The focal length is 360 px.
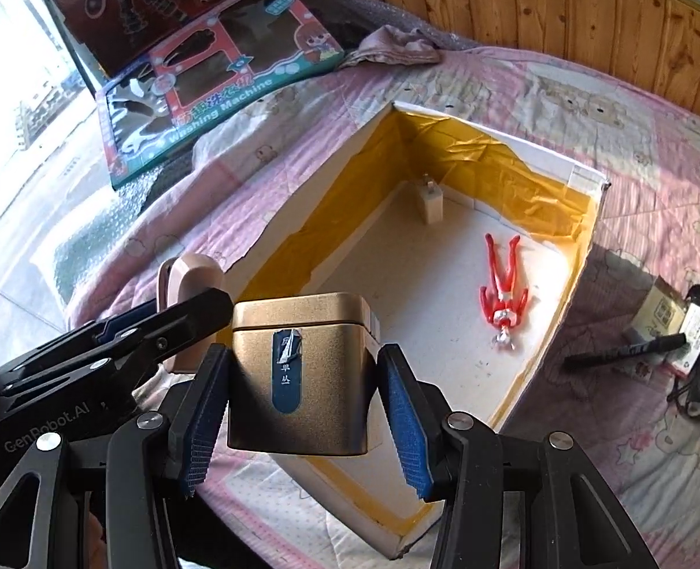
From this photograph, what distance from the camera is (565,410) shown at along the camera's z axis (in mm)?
265

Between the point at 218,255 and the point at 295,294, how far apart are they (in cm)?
14.6

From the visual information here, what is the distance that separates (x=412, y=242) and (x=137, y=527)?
14.44 inches

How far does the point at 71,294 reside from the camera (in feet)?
1.570

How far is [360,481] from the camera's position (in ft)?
0.911

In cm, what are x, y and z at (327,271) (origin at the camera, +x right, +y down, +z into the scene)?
(-2.4, -1.4, 38.2)

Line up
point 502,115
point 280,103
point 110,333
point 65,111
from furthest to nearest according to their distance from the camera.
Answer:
point 65,111 > point 280,103 > point 502,115 > point 110,333

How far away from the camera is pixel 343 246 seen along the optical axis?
383 mm

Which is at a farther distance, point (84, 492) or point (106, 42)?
point (106, 42)

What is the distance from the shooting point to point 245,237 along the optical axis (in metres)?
0.443

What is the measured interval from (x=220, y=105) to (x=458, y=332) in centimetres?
51.0

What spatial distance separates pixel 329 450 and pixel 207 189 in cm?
46.7

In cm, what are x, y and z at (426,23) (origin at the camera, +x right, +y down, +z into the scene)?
(17.1, -50.2, 55.3)

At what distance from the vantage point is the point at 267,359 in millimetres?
110

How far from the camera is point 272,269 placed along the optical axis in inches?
12.51

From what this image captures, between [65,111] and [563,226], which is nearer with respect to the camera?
[563,226]

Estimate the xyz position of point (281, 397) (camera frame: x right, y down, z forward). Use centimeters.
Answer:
(-2.0, 3.5, 10.5)

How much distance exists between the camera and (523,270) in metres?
0.336

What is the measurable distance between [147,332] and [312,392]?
0.070 meters

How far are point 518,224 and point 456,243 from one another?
0.074 m

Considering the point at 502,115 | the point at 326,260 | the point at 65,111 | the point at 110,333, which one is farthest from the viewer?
the point at 65,111

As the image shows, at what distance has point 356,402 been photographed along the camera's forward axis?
0.336ft

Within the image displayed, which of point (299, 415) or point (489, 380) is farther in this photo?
point (489, 380)
